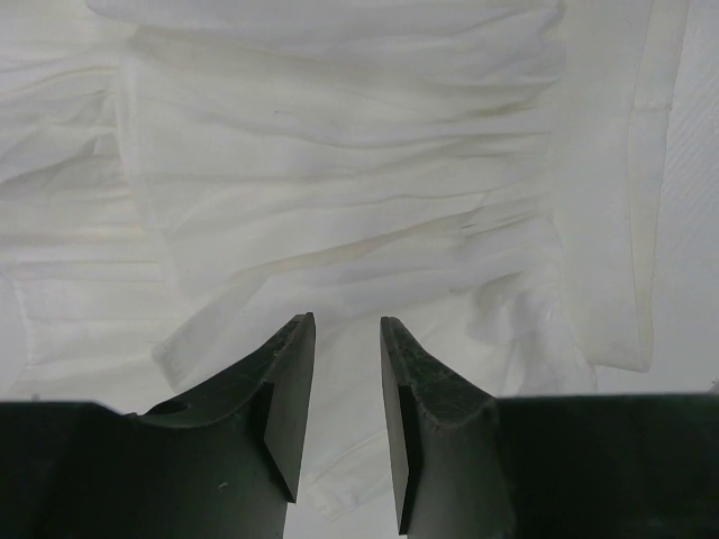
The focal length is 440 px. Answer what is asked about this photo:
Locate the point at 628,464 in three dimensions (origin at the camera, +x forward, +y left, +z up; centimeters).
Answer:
(3.1, -1.9, -1.3)

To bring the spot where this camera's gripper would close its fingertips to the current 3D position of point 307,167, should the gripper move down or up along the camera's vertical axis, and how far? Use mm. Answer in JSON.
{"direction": "up", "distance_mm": 66}

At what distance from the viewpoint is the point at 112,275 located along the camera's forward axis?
0.734 ft

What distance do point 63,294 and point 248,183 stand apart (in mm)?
121

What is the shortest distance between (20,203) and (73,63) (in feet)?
0.245

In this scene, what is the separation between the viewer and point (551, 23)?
0.185 metres

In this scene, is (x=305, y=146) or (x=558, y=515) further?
(x=305, y=146)

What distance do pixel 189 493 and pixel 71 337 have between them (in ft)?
0.753

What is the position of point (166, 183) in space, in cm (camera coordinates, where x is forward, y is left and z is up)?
(20.0, 8.9, 4.2)

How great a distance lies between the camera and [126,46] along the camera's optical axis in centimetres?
18.5

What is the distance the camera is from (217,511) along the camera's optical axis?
0.061 m

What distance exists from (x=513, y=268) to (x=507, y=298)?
0.63 inches

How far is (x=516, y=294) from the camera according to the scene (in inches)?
7.86

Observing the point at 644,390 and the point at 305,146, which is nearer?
the point at 305,146

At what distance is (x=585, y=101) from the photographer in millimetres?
194

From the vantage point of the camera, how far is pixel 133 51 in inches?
7.26

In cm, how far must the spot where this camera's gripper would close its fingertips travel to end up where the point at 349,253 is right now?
6.4

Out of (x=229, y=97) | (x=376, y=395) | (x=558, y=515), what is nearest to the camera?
(x=558, y=515)

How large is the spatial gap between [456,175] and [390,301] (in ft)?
0.211

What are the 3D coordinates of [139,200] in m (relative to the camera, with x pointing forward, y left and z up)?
(0.202, 0.103, 0.035)

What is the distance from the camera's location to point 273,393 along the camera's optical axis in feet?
0.275

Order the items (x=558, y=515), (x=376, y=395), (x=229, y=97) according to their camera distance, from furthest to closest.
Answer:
1. (x=376, y=395)
2. (x=229, y=97)
3. (x=558, y=515)

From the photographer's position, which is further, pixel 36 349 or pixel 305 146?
pixel 36 349

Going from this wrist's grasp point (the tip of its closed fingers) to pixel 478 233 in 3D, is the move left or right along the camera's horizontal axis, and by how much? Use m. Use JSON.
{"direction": "right", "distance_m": 0.058}

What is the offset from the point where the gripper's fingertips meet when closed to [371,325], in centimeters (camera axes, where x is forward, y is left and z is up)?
(6.6, -1.0, -0.8)

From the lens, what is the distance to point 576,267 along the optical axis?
193 millimetres

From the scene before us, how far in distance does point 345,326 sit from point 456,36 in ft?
0.447
